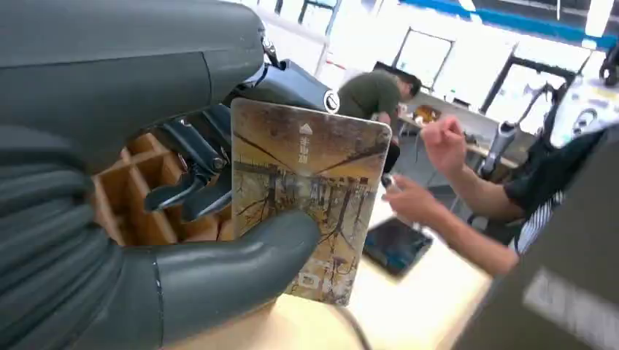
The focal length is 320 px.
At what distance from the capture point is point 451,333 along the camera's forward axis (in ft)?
1.14

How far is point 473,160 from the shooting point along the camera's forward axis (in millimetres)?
2026

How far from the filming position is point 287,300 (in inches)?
11.49

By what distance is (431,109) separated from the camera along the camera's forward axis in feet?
7.81

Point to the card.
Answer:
[306,197]
